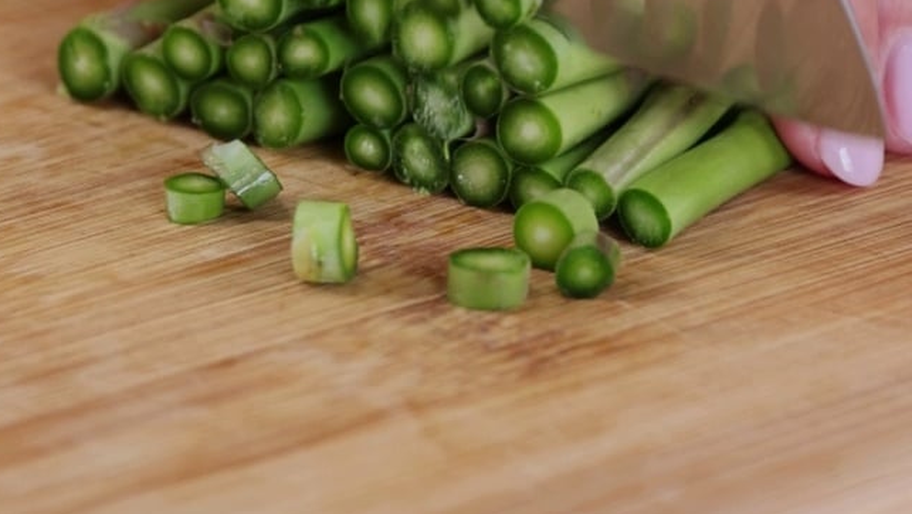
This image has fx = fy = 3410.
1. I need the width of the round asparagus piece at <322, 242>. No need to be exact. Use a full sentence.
The true width of the round asparagus piece at <322, 242> is 9 millimeters.
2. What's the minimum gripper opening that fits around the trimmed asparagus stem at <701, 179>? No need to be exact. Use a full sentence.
A grasp on the trimmed asparagus stem at <701, 179> requires a jaw opening of about 9 millimeters.
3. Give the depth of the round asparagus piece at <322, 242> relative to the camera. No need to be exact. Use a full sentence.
The round asparagus piece at <322, 242> sits 460 millimeters from the camera.
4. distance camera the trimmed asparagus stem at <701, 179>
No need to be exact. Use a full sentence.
From where the picture was taken, the trimmed asparagus stem at <701, 179> is about 476 millimeters away.
